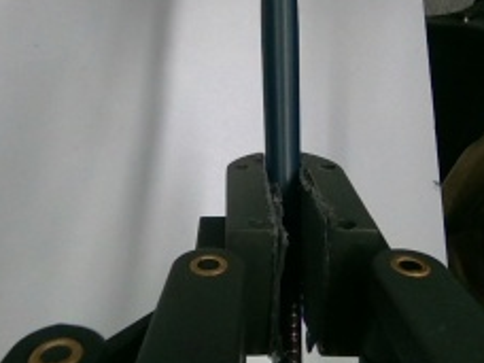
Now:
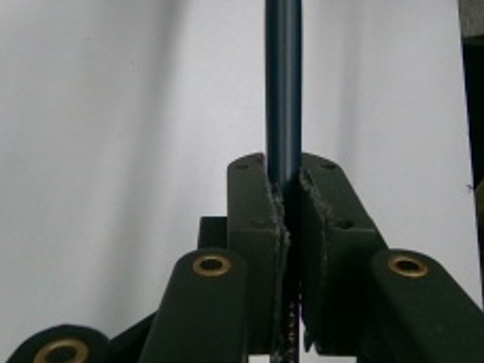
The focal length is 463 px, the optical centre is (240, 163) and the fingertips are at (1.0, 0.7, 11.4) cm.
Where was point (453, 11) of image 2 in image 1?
[417, 0]
